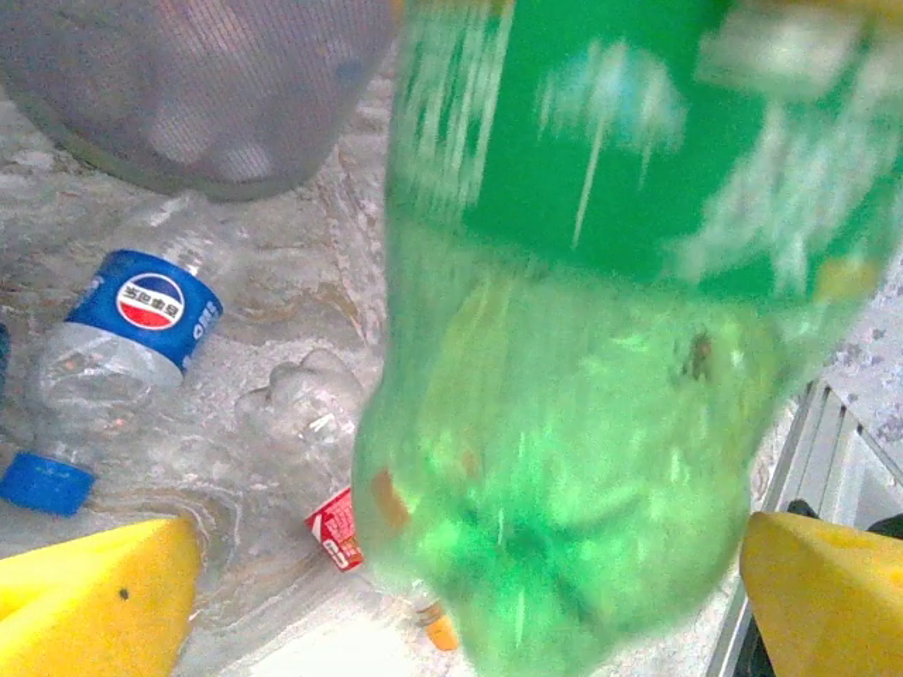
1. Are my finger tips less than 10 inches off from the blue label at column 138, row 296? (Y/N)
Y
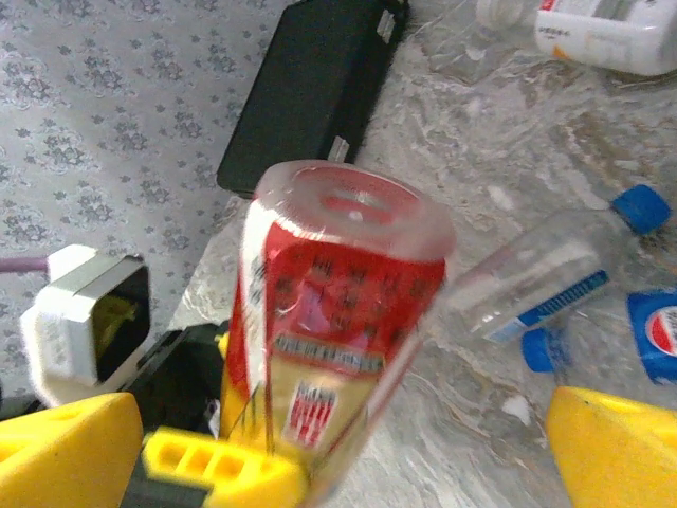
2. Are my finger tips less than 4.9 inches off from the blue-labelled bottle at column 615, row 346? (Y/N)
N
